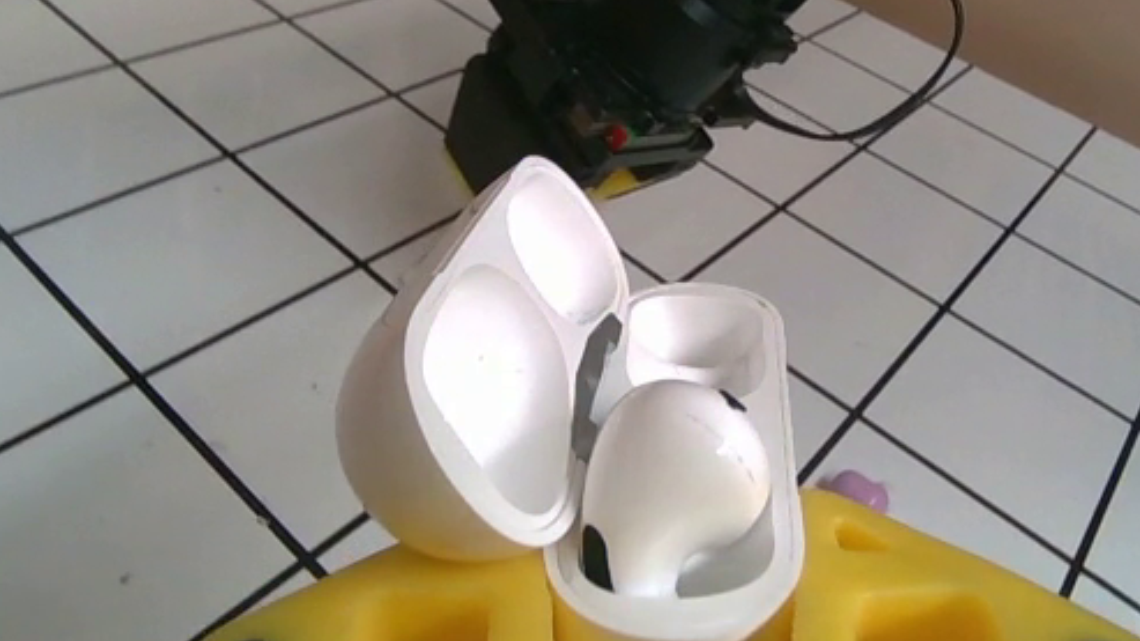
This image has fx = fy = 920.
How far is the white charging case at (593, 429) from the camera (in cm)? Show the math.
Real size: about 4.1 cm
Edge pixels: (407, 278), (791, 591)
Size in the image = sqrt((791 - 407)^2 + (591 - 278)^2) = 495 px
Depth = focal length * real size / size in the image = 920 * 4.1 / 495 = 7.6 cm
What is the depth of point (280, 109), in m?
0.476
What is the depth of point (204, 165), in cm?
42.9
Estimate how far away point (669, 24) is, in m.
0.287
